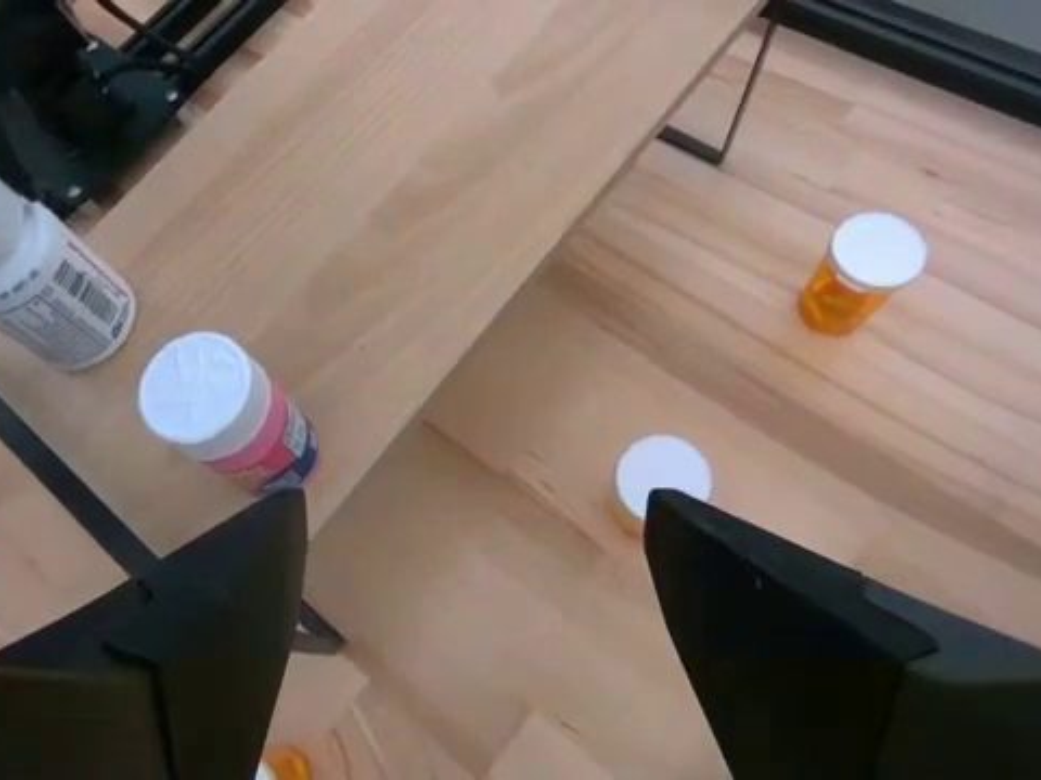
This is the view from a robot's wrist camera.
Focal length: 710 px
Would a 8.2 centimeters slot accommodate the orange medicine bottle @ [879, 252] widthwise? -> Yes
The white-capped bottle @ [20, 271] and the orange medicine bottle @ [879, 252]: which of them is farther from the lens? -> The orange medicine bottle
